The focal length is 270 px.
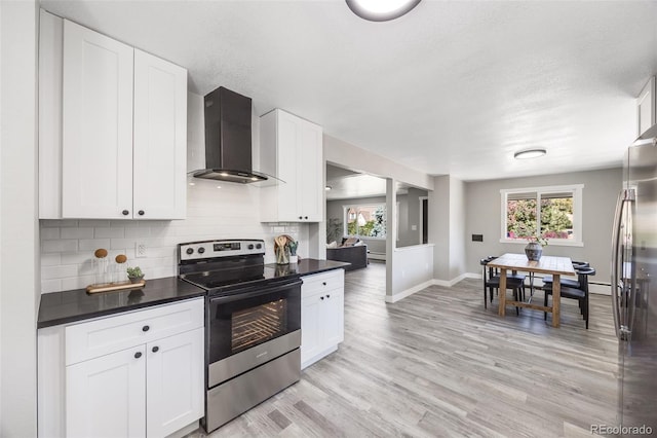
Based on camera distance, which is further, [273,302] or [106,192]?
[273,302]

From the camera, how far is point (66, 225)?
175 cm

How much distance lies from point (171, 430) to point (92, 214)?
1.38 metres

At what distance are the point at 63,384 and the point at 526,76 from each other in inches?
133

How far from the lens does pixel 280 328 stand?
87.3 inches

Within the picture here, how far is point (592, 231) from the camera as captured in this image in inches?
216

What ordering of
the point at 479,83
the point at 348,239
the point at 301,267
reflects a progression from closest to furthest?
the point at 479,83, the point at 301,267, the point at 348,239

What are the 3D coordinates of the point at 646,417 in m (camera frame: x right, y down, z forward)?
(1.47, 0.92, 1.25)

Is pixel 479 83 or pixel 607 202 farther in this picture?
pixel 607 202

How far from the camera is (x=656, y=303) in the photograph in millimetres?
1232

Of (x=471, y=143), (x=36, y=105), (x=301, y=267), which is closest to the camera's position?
(x=36, y=105)

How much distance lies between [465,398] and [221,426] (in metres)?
1.86

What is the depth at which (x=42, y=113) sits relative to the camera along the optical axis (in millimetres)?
1438

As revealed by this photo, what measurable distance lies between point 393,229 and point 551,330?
8.27 ft

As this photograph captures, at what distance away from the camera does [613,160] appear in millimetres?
4602

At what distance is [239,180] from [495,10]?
2.18 meters

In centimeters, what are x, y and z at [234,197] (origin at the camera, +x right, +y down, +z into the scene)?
(-93, -21, 267)

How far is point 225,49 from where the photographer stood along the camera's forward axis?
1.75 m

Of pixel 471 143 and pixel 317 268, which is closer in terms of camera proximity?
pixel 317 268

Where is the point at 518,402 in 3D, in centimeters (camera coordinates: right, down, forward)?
(149, 144, 212)

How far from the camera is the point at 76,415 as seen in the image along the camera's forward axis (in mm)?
1336

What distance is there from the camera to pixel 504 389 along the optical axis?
2293mm

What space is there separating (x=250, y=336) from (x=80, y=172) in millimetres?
1495
